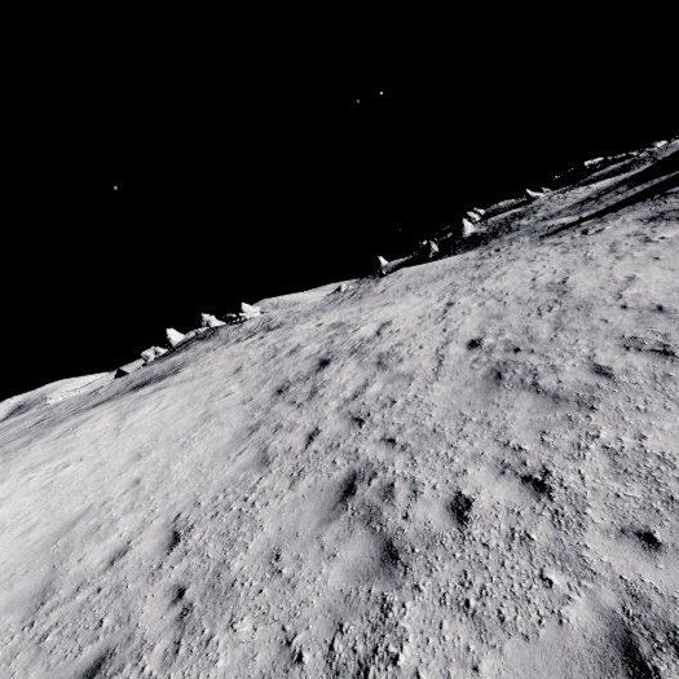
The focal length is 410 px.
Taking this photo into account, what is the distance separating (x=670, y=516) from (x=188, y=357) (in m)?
30.6

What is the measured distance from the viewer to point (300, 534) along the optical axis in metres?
6.20

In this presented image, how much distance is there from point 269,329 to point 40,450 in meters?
21.9

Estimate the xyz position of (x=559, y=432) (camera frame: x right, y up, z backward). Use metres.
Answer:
(3.39, -1.44, -6.39)

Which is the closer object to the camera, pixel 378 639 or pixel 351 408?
pixel 378 639

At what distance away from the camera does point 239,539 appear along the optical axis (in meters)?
6.53

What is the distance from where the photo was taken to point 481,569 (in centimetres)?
461

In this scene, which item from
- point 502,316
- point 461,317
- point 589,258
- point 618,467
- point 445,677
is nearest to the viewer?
point 445,677

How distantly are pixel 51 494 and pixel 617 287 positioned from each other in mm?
15360

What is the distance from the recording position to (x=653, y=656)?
336 centimetres

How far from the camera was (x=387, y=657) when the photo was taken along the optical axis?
4.08 meters

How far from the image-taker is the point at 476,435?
709cm

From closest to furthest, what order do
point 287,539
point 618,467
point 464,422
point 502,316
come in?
point 618,467 < point 287,539 < point 464,422 < point 502,316

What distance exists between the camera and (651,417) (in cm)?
599

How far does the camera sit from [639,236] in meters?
15.7

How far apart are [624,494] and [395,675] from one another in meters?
3.30

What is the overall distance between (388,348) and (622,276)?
7.11m

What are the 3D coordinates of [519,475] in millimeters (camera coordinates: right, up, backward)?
(2527, -1913, -5831)

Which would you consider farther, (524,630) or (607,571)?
(607,571)

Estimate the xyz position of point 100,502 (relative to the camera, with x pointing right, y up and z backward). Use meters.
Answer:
(-5.13, -3.50, -8.90)

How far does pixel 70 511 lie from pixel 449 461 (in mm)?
7992

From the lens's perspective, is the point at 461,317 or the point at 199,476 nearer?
the point at 199,476

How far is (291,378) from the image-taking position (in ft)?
44.7
